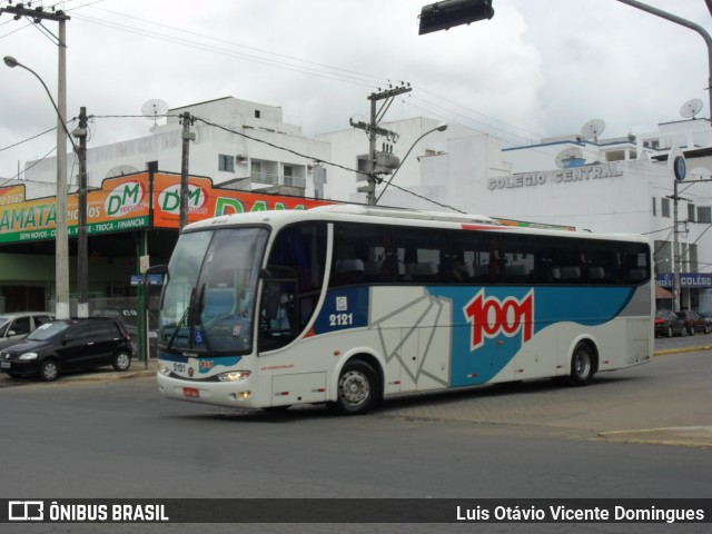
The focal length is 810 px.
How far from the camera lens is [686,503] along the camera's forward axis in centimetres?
728

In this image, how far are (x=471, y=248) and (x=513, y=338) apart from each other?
7.91ft

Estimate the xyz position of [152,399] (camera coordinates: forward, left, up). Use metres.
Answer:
(18.11, 4.52, -2.96)

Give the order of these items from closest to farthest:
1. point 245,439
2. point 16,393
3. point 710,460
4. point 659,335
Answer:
point 710,460
point 245,439
point 16,393
point 659,335

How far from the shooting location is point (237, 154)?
201 feet

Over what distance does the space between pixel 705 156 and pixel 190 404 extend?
223 feet

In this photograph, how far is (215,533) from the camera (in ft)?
20.5

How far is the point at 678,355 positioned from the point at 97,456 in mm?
26276

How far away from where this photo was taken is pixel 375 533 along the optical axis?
625 cm

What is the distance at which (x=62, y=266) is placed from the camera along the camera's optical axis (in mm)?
25297

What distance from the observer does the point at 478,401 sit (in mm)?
17250

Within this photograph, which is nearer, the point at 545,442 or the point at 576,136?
the point at 545,442

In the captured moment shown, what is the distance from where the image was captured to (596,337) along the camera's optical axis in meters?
19.7

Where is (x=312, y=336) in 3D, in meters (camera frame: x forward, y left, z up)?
(13.77, 0.74, -1.18)

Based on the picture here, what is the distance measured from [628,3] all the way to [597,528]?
8319 mm

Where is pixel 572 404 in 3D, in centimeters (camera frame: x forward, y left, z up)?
(1630, -434, -275)

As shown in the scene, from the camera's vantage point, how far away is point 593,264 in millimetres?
19391

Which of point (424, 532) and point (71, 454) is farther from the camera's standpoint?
point (71, 454)

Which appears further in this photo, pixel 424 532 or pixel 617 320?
pixel 617 320

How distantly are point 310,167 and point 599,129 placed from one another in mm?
26137

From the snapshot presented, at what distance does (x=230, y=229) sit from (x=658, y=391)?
34.4ft

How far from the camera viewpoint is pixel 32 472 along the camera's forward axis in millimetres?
8781

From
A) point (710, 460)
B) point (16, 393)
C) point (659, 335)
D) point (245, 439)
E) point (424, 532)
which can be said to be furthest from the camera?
point (659, 335)
